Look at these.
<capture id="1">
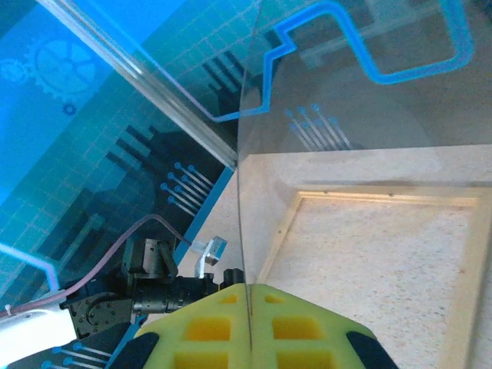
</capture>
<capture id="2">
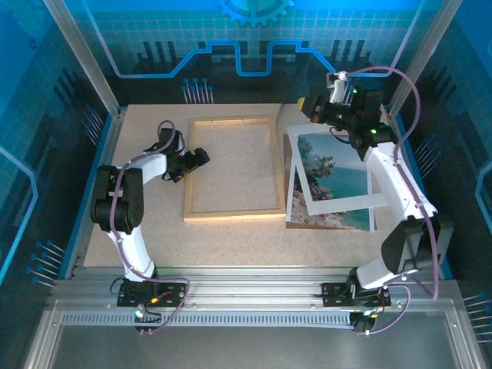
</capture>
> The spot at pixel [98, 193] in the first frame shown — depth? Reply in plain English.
Looks like 74.8 centimeters.
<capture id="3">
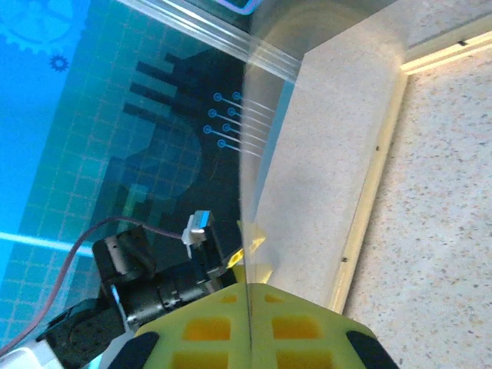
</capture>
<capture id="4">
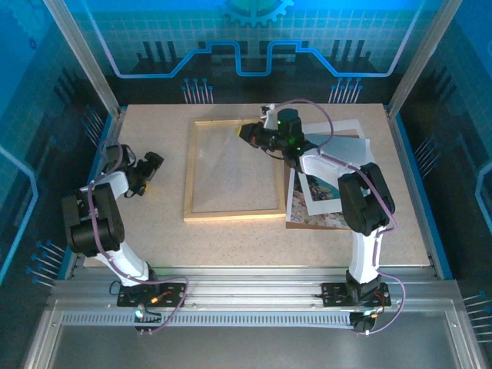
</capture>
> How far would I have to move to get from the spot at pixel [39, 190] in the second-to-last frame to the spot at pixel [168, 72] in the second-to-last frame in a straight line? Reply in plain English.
It comes to 33.5 centimeters.
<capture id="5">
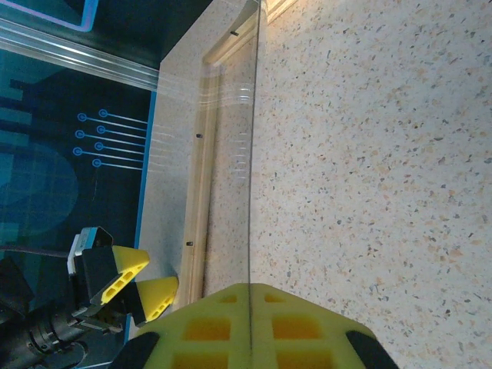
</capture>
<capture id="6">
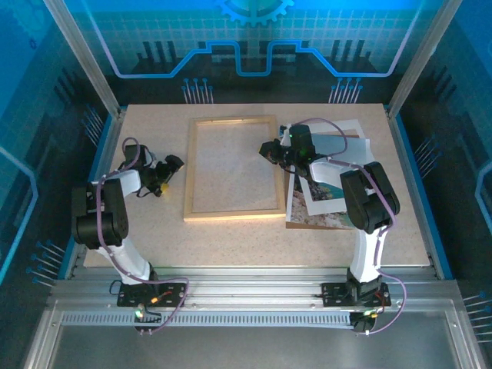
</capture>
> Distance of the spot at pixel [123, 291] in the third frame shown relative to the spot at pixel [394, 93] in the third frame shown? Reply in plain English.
~40.7 centimeters
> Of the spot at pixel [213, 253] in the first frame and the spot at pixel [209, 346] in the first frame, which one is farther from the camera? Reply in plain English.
My answer is the spot at pixel [213, 253] in the first frame.
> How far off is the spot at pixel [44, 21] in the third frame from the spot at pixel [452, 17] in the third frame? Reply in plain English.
Roughly 62.6 centimeters in a straight line.
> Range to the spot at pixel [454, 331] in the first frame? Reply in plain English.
Close to 34.0 centimeters.
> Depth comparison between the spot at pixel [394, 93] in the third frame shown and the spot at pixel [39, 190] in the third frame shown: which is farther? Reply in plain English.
The spot at pixel [39, 190] in the third frame shown is further.
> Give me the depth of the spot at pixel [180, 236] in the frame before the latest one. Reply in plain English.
It's 43.1 centimeters away.
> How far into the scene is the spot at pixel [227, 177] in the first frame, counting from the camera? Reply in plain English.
Close to 92.6 centimeters.
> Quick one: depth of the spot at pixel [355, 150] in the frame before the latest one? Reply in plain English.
The depth is 19.6 centimeters.
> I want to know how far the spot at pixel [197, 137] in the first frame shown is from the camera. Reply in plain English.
Roughly 89.3 centimeters from the viewpoint.
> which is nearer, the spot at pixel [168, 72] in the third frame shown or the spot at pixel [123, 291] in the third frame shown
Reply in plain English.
Closer: the spot at pixel [123, 291] in the third frame shown
